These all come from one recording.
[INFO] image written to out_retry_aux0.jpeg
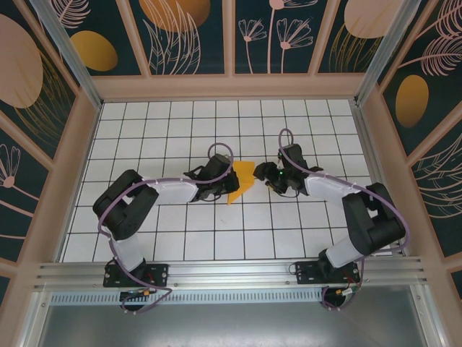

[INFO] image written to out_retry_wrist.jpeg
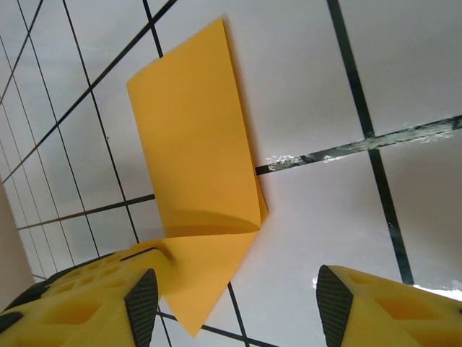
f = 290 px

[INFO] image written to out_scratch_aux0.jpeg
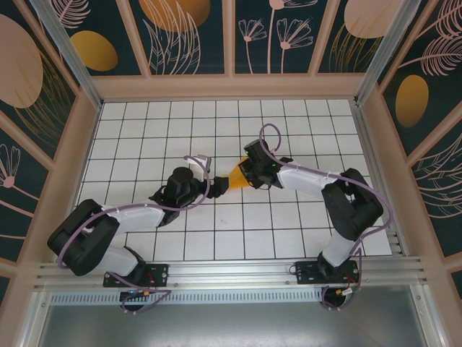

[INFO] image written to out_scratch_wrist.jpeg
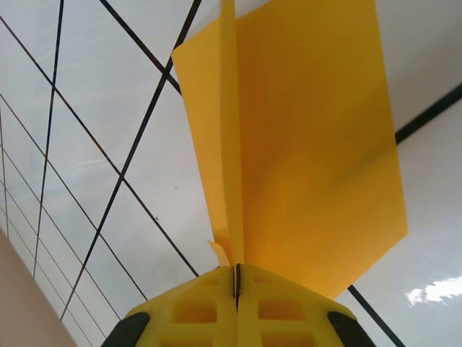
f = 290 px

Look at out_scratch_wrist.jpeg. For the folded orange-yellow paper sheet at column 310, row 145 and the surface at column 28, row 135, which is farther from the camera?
The surface at column 28, row 135.

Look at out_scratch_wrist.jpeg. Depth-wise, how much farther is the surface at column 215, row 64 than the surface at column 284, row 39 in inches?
0.9 in.

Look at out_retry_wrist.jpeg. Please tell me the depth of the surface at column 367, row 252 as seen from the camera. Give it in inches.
4.5 in.

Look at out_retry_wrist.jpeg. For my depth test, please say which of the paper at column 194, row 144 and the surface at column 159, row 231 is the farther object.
The surface at column 159, row 231.

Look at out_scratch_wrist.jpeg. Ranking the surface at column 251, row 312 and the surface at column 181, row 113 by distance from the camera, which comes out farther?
The surface at column 181, row 113.

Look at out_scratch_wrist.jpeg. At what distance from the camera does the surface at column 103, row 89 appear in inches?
7.7 in.

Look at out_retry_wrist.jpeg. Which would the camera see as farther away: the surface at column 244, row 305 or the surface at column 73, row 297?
The surface at column 244, row 305.

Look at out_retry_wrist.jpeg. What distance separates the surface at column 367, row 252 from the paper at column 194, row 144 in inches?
4.1 in.

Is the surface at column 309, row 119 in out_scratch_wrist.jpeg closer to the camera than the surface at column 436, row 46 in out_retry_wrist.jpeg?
No.

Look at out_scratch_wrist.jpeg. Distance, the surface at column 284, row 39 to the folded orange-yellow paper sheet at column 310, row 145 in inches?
1.7 in.

